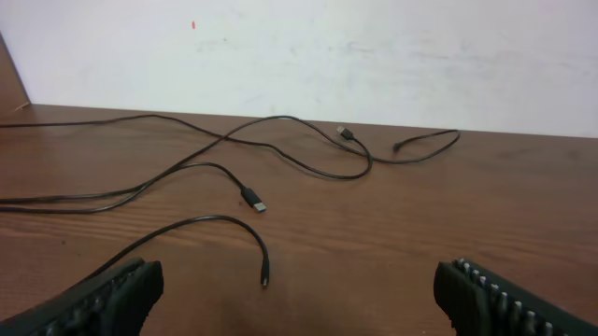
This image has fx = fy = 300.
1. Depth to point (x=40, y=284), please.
26.9 cm
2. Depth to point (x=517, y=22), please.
51.9 cm
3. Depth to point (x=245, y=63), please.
56.8 cm
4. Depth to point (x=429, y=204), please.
40.5 cm
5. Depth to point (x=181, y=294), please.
26.9 cm
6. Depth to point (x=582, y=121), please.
60.4 cm
